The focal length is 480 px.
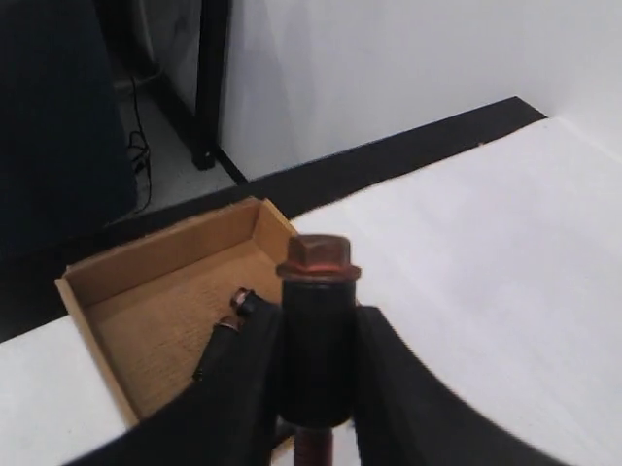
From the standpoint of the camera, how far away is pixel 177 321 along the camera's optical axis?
309 millimetres

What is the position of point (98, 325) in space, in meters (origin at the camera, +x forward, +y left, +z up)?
(0.295, 0.130, -0.069)

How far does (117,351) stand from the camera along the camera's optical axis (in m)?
0.287

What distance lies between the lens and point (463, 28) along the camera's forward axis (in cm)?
72.2

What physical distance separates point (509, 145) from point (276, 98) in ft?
2.480

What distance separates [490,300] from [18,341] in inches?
12.86

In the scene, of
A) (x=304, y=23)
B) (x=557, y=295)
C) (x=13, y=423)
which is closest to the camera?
(x=13, y=423)

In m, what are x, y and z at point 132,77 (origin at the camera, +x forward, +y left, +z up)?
(1.645, 0.609, 0.461)

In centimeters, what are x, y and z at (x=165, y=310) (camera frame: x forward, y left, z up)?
(31.2, 9.5, -6.4)

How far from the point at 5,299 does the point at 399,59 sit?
715mm

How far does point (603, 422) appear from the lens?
0.330m

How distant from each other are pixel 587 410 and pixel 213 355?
0.258m

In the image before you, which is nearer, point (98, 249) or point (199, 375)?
point (199, 375)

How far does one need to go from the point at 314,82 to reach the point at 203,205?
0.733 meters

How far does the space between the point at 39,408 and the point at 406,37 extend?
746mm

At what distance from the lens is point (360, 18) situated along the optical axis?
882 mm

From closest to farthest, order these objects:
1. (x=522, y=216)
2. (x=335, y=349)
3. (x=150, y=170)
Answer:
(x=335, y=349)
(x=522, y=216)
(x=150, y=170)

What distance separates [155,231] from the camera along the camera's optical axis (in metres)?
0.350

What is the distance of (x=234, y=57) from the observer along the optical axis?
1299 mm

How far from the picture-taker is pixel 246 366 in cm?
8.5

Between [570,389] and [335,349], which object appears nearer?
[335,349]

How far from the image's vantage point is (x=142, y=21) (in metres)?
1.691
